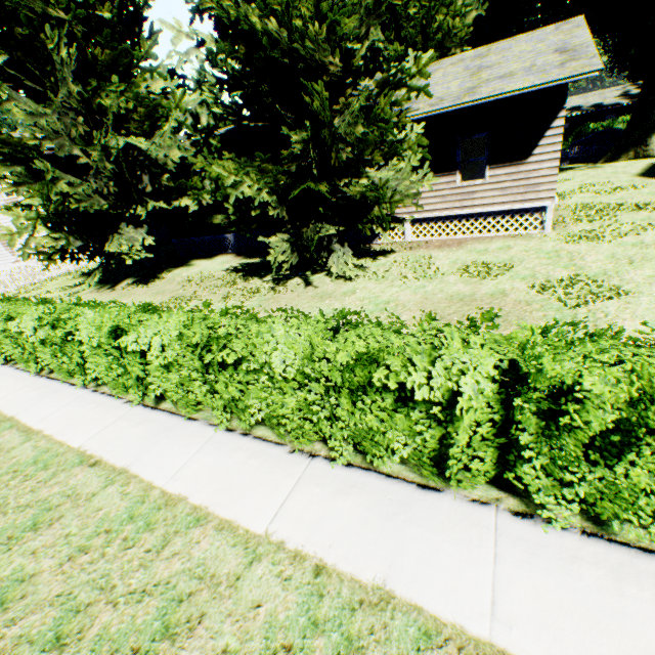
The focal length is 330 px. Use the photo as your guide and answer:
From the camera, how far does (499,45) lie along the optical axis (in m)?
13.3

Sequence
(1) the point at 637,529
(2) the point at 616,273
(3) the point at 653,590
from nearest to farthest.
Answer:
1. (3) the point at 653,590
2. (1) the point at 637,529
3. (2) the point at 616,273

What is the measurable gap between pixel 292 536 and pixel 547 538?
8.18ft

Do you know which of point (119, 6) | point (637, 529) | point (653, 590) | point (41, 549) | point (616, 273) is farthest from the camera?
point (119, 6)

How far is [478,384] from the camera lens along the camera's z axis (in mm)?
3012

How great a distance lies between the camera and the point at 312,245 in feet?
30.9

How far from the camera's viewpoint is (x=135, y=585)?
3352mm

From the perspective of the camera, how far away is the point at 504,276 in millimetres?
8930

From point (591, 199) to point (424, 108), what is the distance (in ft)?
32.7

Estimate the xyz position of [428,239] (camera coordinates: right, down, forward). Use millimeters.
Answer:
(4235, -3676, 13758)

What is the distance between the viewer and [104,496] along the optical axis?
4.46 m

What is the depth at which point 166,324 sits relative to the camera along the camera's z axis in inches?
199

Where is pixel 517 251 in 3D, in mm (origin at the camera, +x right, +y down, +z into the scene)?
(6123, -2459, 10562)

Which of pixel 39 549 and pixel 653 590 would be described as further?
pixel 39 549

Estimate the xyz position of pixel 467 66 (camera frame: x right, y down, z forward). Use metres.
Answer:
(5.44, -10.17, 12.74)

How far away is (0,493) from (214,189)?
8.78m

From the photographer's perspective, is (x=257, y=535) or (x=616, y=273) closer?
(x=257, y=535)

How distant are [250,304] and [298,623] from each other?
875 centimetres

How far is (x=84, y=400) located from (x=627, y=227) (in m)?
16.1

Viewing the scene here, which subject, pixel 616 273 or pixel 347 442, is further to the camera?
pixel 616 273

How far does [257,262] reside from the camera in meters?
15.7

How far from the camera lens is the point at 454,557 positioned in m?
3.07

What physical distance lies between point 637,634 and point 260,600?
118 inches
